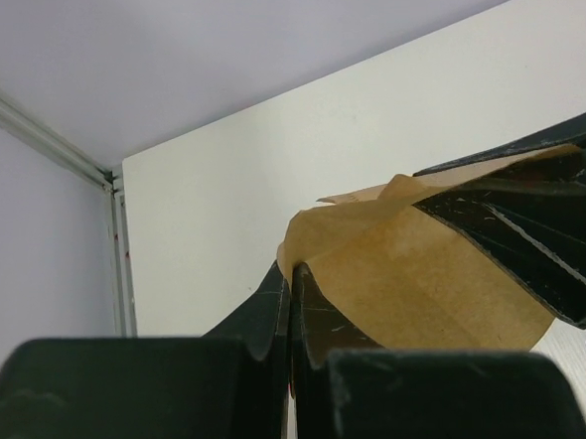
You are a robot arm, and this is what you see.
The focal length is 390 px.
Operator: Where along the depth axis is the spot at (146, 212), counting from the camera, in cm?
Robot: approx. 66.8 centimetres
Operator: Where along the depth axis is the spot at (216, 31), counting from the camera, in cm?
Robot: approx. 56.2 centimetres
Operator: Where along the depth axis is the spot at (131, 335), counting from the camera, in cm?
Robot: approx. 60.5 centimetres
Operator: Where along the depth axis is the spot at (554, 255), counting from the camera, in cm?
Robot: approx. 13.4 centimetres
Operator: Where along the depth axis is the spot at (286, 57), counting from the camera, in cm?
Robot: approx. 63.4 centimetres
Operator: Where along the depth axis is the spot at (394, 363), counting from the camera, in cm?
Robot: approx. 3.3 centimetres
